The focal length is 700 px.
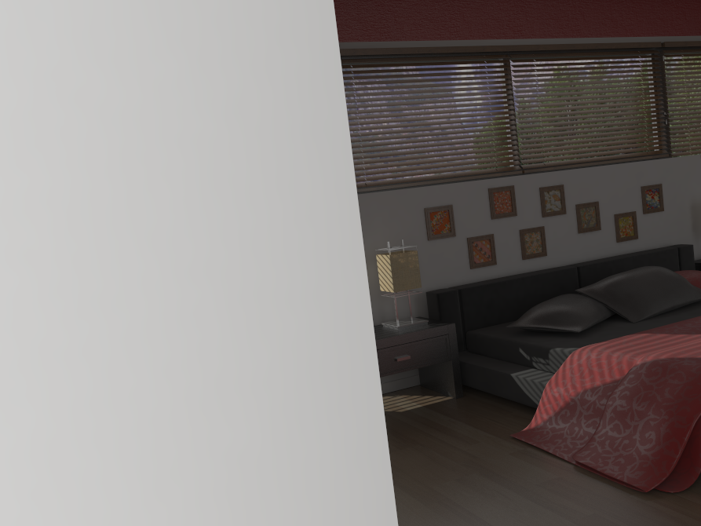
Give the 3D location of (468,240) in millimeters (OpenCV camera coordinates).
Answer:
(744, -141, 4392)

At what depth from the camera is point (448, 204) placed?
14.2 ft

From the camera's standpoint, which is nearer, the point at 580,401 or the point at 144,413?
the point at 144,413

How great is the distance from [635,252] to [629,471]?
2.62m

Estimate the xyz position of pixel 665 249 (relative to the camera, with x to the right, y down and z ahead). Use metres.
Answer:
(2.21, -0.10, 4.87)

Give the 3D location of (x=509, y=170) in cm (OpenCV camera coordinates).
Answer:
(112, -65, 490)

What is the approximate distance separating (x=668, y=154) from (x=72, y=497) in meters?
5.79

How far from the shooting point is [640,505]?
7.73ft

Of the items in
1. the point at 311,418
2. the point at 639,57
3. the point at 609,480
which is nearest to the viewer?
the point at 311,418

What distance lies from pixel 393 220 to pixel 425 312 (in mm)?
606

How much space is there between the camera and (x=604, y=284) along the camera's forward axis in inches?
160

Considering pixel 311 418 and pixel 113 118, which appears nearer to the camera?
pixel 113 118

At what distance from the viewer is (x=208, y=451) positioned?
1.40 feet

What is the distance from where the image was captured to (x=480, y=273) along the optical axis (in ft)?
14.6

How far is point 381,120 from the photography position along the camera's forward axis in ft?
14.6

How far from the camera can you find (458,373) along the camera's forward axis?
387 centimetres

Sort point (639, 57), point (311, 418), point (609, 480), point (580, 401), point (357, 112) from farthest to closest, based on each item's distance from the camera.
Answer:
point (639, 57), point (357, 112), point (580, 401), point (609, 480), point (311, 418)

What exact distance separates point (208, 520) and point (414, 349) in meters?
3.38

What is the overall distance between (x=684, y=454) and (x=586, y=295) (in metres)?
1.63

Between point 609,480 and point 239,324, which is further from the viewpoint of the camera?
point 609,480

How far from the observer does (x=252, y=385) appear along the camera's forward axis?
1.43 ft

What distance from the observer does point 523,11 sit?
183 inches

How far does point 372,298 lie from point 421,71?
1.59 metres
